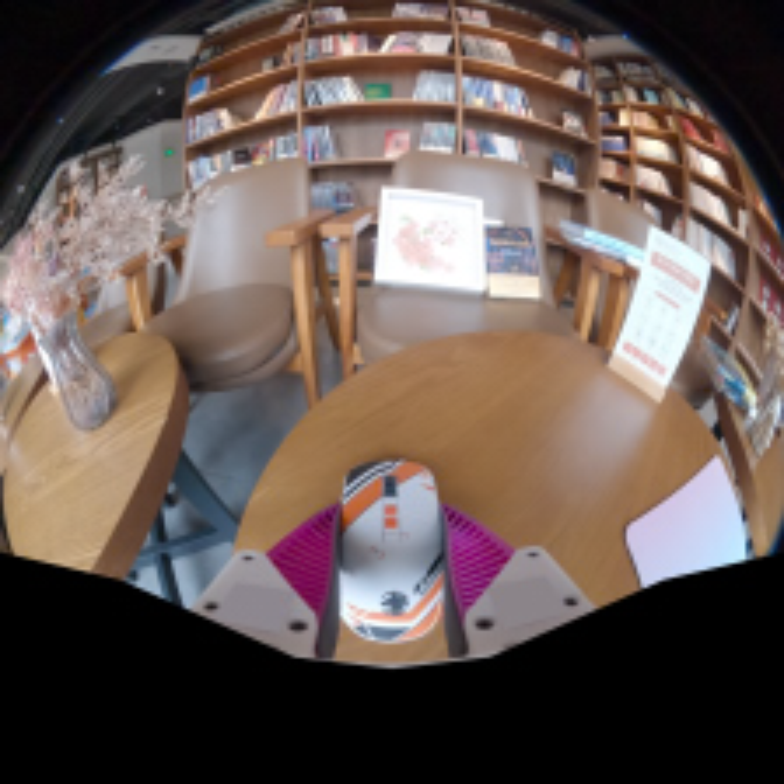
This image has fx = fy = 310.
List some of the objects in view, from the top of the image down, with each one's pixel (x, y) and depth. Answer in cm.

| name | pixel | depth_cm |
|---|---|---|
| dark blue book | [488, 145] | 116.6 |
| dark blue book | [561, 162] | 120.6 |
| white framed picture | [425, 236] | 72.8 |
| dark blue book | [512, 257] | 72.0 |
| brown leather chair | [243, 306] | 69.6 |
| brown leather chair | [390, 320] | 61.3 |
| small round wooden table | [530, 435] | 26.2 |

